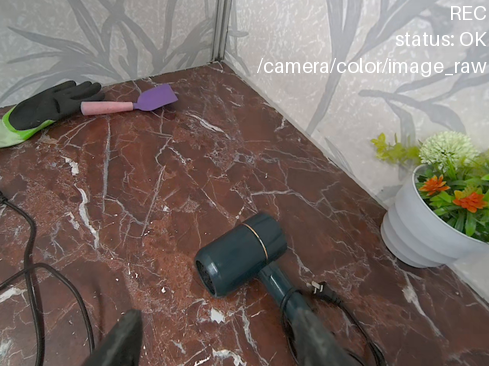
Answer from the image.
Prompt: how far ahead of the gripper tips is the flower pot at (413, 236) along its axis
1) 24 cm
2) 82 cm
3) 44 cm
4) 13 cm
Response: 1)

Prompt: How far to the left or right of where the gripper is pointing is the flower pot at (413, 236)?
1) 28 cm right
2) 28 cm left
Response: 1)

